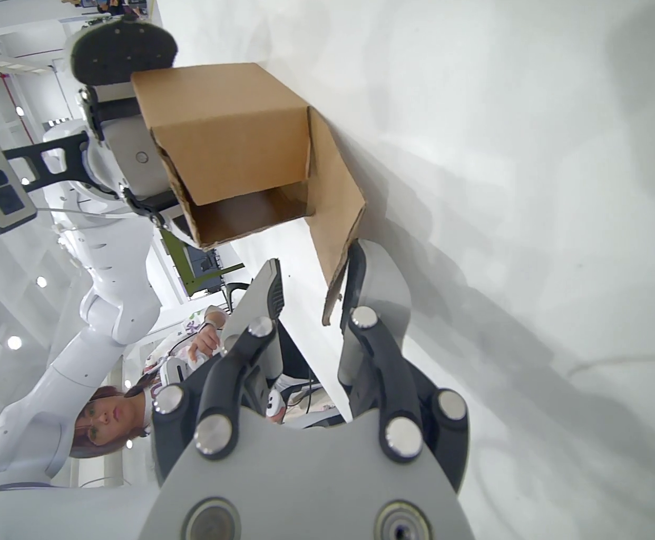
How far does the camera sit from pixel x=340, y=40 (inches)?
3.8 in.
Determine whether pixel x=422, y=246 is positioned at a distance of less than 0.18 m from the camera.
Yep.
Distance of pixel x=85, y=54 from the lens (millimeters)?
97 mm.
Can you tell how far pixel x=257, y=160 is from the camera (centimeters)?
12.9 cm.
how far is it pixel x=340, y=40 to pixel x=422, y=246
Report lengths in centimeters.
9.4 cm.
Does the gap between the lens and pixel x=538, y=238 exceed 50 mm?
Yep.
